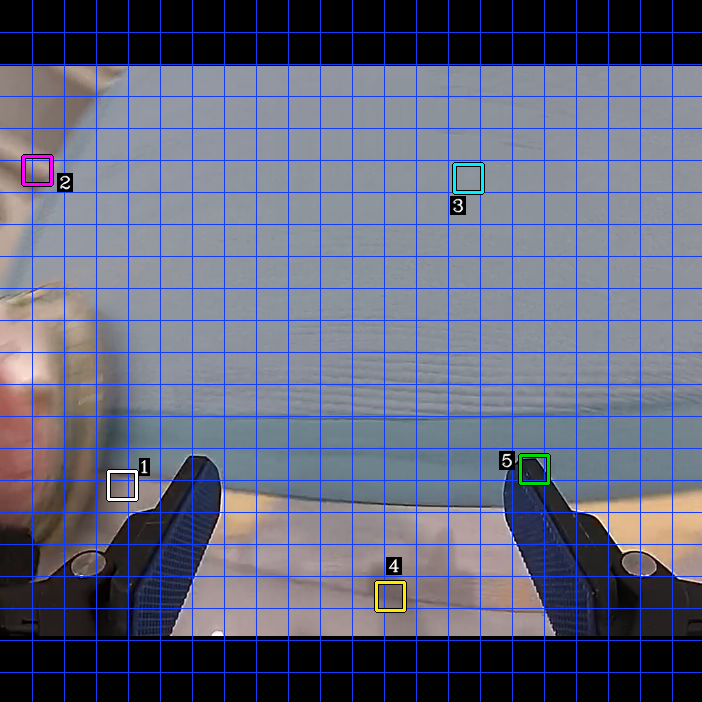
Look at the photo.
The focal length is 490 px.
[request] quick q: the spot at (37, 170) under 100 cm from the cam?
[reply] Yes.
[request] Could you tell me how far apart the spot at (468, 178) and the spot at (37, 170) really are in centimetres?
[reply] That's roughly 54.0 cm.
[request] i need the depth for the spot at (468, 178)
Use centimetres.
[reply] Somewhere near 22.9 cm.
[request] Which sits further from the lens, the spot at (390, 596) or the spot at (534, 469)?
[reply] the spot at (390, 596)
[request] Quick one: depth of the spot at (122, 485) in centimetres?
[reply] It's about 23.9 cm away.
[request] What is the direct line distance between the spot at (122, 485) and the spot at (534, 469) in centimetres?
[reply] I get 22.1 cm.
